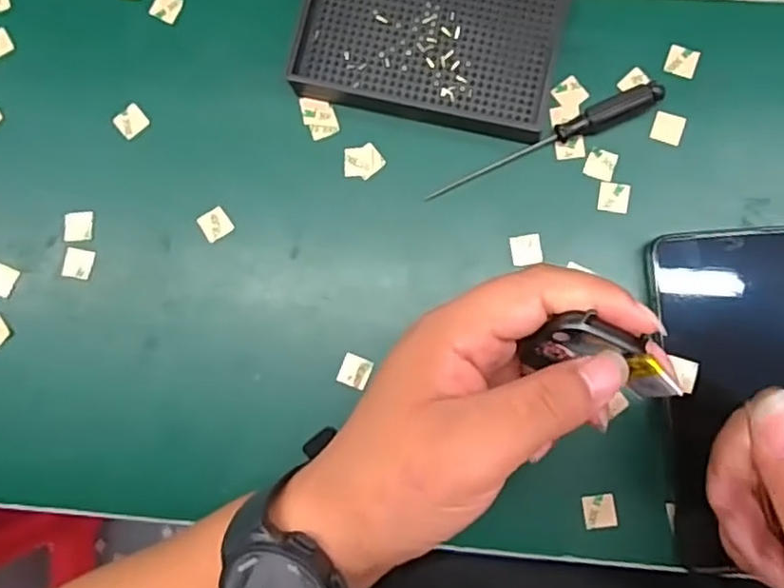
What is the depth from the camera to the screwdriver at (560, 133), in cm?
34.9
